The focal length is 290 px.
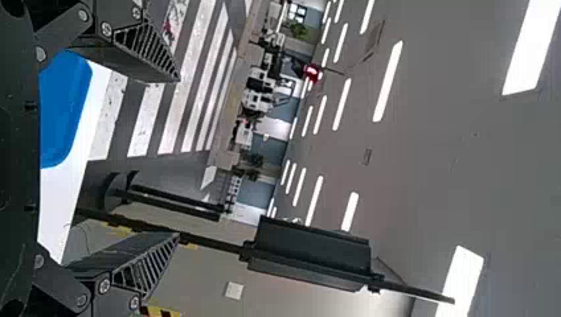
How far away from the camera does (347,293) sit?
2219 mm

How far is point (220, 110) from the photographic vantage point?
518.5cm

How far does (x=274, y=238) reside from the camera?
62.42 inches

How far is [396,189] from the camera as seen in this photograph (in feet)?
9.99

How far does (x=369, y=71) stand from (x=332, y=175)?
1907 mm

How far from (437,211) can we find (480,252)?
53.2 cm

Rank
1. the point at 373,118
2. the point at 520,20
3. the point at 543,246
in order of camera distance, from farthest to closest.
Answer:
the point at 373,118 → the point at 520,20 → the point at 543,246

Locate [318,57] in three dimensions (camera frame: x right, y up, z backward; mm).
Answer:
(1028, 2770, -7942)

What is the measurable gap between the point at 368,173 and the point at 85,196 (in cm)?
316.1

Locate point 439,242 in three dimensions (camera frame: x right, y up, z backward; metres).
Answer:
(1.232, -0.666, -2.209)

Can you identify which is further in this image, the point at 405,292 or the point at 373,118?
the point at 373,118

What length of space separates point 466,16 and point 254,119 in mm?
5154

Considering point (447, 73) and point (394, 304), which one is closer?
point (394, 304)

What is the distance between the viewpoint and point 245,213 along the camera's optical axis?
8.17 m

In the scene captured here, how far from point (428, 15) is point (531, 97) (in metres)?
2.12

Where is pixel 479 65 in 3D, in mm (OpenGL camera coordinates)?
(1617, 749, -2313)

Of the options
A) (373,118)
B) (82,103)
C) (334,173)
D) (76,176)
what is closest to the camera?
(82,103)

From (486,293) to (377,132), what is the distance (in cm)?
249.1

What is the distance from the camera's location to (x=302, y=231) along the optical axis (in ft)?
5.37

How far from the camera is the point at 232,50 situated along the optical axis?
4.73 metres

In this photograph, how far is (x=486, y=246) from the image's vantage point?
1801mm

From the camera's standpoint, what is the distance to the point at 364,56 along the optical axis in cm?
536.6
